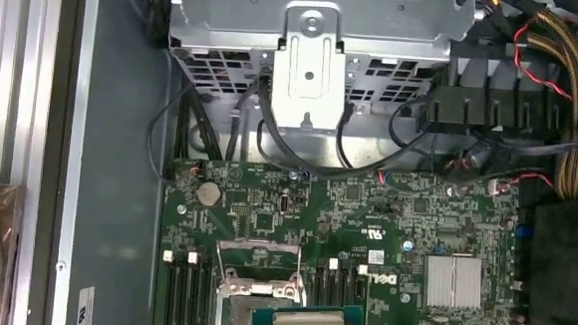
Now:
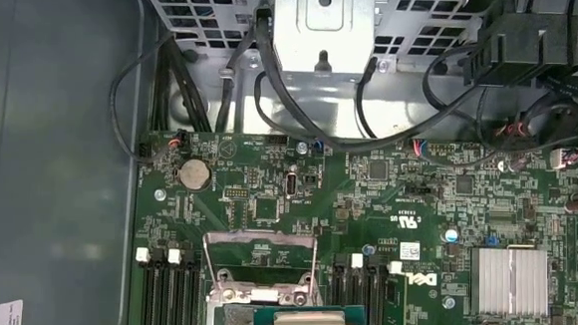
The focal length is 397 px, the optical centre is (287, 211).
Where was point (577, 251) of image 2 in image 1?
[507, 260]
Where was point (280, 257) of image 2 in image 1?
[275, 260]
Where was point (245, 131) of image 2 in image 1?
[249, 159]
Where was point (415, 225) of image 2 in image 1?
[380, 237]
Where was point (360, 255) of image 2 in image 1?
[336, 259]
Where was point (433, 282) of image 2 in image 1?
[394, 282]
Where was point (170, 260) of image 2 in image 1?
[189, 261]
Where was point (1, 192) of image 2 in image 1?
[87, 214]
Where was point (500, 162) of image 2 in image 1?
[449, 189]
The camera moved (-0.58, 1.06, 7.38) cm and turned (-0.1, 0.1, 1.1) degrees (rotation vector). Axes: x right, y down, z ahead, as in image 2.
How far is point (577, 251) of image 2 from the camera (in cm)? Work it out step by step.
In image 1: (507, 260)
Lens distortion: small
Corrected for the turn = (507, 260) rotated by (0.1, -0.1, -1.1) degrees = (507, 255)
Disparity in x = 507 − 577 = -70 px
Pixels from centre = 507 − 287 = 220 px
Depth = (focal length × move right − pixels from centre × move ahead) ÷ disparity = (397 × (-0.58) − 220 × 7.38) ÷ (-70) = (-230.26 − 1623.6) ÷ (-70) = -1853.86 ÷ (-70) = 26.5 cm
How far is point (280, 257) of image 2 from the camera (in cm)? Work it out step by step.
In image 1: (275, 260)
Lens distortion: small
Corrected for the turn = (275, 260) rotated by (0.1, -0.1, -1.1) degrees = (275, 260)
Disparity in x = 275 − 280 = -5 px, too small to triangulate
Depth by eye ≈ 26.3 cm
